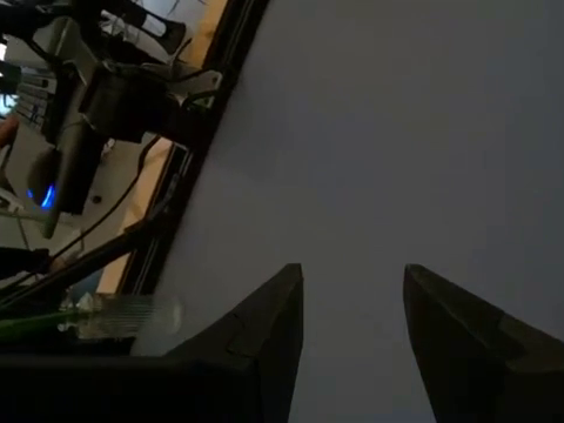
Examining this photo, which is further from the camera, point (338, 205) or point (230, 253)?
point (230, 253)

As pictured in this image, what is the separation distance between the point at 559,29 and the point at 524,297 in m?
0.189

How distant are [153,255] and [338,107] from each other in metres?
0.351

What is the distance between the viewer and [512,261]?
24.2cm

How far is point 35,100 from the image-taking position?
3.098 ft

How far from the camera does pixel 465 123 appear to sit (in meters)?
0.284

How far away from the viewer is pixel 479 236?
26.0 centimetres

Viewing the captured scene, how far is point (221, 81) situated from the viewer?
0.530 meters

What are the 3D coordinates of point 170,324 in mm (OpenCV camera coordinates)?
(-144, 148, 514)

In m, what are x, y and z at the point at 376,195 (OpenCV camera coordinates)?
(0.084, -0.014, 0.331)

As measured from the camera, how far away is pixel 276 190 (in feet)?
1.406

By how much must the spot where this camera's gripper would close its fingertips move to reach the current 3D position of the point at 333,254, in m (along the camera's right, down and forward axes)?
(0.027, 0.021, 0.246)

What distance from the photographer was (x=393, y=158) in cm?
32.6

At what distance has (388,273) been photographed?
12.14 inches

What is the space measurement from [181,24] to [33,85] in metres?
2.049

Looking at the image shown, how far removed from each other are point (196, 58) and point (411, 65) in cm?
39.0

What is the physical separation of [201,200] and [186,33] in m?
2.554

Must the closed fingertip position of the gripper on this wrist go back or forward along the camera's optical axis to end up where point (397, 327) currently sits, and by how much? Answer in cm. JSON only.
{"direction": "forward", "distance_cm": 18.6}

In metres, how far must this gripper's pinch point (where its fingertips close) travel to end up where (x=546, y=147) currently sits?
0.215

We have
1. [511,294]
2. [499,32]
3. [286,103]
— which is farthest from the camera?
[286,103]

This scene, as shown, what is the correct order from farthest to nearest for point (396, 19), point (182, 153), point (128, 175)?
point (128, 175)
point (182, 153)
point (396, 19)

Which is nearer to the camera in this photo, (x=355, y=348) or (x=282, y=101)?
(x=355, y=348)

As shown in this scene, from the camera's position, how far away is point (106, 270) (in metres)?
0.672

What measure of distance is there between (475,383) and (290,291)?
0.040 metres

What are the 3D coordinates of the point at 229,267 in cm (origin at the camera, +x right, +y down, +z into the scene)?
(-6.1, 6.6, 46.1)

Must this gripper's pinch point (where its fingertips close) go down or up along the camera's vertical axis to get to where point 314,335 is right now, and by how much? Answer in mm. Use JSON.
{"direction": "down", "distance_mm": 96}
